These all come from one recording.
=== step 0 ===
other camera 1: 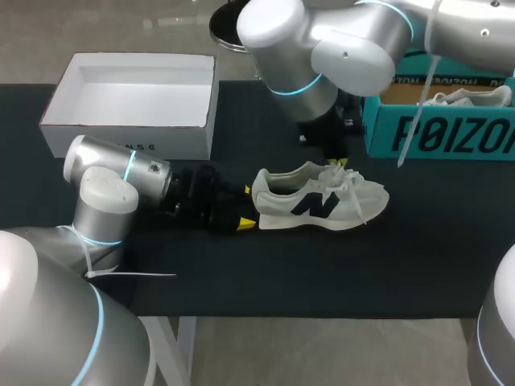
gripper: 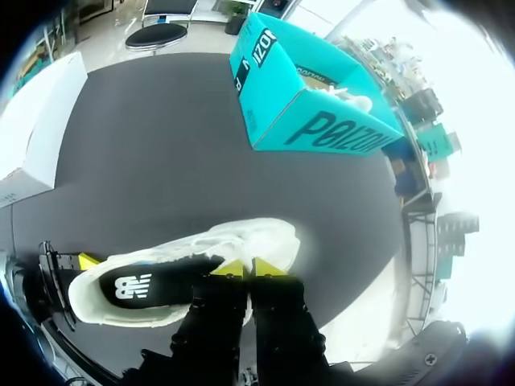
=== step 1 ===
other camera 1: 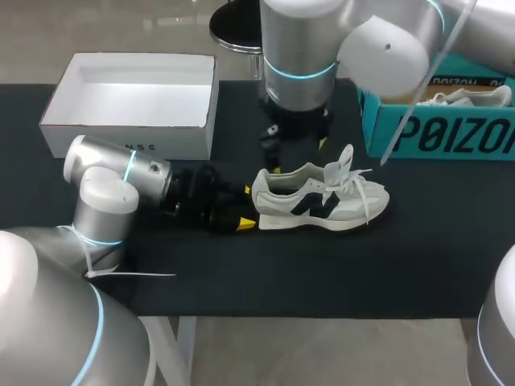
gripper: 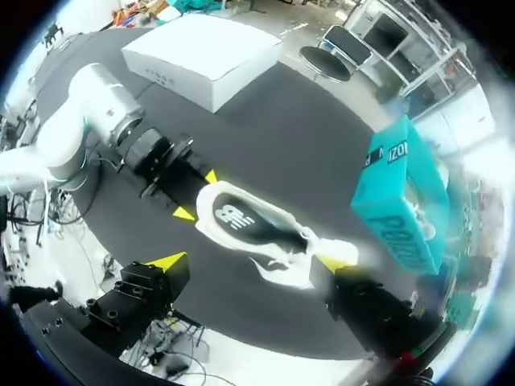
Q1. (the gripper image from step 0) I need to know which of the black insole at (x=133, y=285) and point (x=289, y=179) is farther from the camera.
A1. Point (x=289, y=179)

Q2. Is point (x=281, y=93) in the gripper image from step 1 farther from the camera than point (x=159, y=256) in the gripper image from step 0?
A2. Yes

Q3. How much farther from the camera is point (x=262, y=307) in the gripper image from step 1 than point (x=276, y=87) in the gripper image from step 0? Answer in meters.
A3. 0.102 metres

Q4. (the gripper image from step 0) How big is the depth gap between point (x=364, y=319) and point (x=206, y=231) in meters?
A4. 0.087 metres

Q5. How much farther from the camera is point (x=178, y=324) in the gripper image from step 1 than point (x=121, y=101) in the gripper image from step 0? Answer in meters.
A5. 0.541 metres

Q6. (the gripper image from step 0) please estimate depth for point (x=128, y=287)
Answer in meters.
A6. 0.142 metres

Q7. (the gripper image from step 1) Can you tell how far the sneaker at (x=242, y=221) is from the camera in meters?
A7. 0.279 metres

